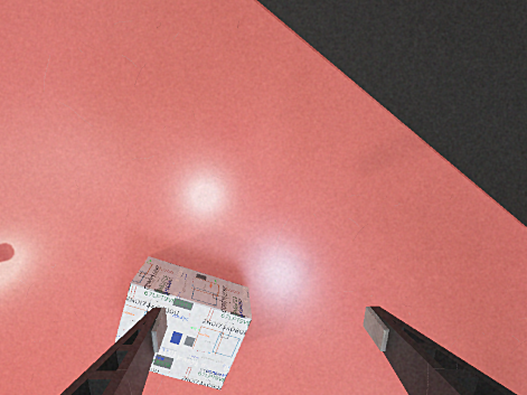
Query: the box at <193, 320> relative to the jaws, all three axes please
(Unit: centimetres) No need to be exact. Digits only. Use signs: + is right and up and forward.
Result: -5, -4, 6
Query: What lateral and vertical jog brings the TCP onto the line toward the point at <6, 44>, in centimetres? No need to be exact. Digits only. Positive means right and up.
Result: -17, 15
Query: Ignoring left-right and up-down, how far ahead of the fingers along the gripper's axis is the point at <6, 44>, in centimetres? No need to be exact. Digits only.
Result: 10
